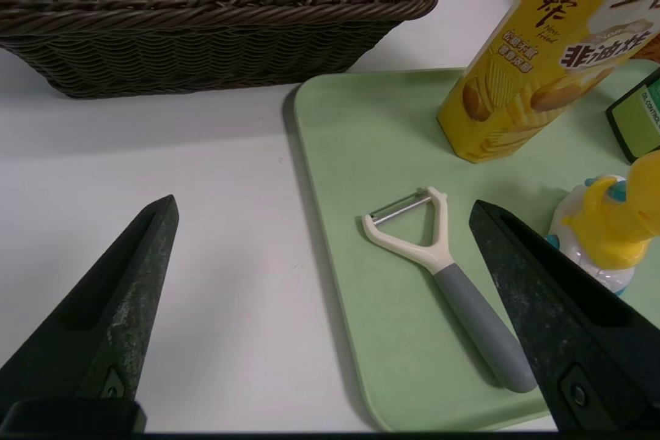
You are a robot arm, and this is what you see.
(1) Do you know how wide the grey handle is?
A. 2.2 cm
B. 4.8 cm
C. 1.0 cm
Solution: A
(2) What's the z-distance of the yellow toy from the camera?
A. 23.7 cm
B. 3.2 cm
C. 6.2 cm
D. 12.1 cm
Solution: A
